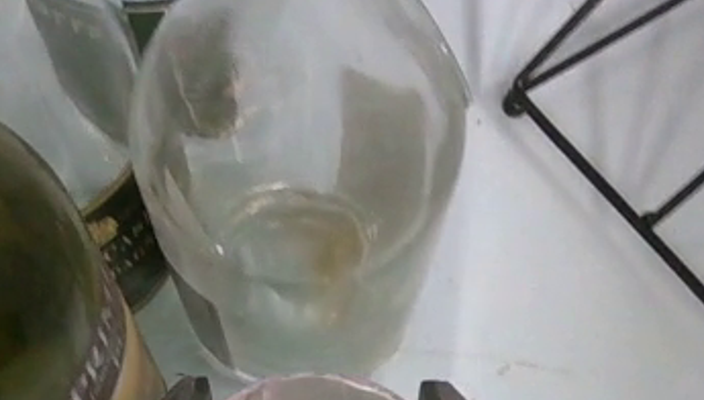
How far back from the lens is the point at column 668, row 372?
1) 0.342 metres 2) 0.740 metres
1
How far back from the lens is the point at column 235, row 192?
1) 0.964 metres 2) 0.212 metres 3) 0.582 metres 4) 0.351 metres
2
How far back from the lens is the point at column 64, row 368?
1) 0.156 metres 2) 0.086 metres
1
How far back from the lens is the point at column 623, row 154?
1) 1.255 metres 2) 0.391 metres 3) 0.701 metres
2
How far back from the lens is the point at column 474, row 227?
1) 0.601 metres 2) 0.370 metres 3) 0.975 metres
2
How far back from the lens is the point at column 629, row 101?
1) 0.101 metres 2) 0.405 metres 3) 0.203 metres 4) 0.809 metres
2
